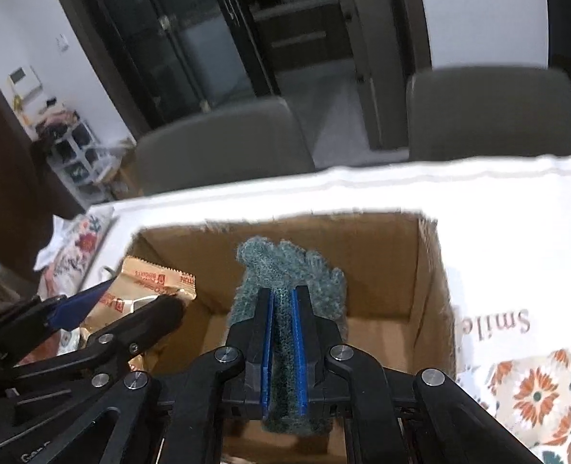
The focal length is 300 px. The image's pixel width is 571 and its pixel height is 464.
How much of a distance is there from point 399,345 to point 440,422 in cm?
21.7

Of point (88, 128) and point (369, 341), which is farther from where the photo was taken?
point (88, 128)

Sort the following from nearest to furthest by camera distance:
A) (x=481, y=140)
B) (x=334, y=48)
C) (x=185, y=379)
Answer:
1. (x=185, y=379)
2. (x=481, y=140)
3. (x=334, y=48)

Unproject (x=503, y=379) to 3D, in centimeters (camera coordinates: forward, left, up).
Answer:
(19.2, -20.1, -13.9)

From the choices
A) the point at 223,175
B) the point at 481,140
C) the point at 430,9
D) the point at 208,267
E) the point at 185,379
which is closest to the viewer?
the point at 185,379

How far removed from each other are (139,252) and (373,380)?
22.8cm

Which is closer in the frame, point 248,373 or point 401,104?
point 248,373

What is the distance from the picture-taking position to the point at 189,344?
0.288 meters

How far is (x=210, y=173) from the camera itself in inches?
21.22

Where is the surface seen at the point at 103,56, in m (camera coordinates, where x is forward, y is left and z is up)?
(1.140, 0.967, 0.917)

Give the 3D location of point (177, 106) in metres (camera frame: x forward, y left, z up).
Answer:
(1.457, 0.595, 0.688)

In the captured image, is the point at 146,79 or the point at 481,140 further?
the point at 146,79

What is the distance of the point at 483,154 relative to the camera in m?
0.400

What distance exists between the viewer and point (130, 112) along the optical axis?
4.644 feet

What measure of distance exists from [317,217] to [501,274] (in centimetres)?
23.5

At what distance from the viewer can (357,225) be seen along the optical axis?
0.181m

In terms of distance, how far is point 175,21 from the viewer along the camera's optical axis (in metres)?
1.063

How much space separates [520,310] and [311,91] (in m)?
2.651

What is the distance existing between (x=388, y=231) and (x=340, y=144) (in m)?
1.719

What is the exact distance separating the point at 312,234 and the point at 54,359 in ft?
0.537

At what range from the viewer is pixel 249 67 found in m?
1.203

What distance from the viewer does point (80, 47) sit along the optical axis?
41.49 inches

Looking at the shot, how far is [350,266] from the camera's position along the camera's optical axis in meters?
0.213
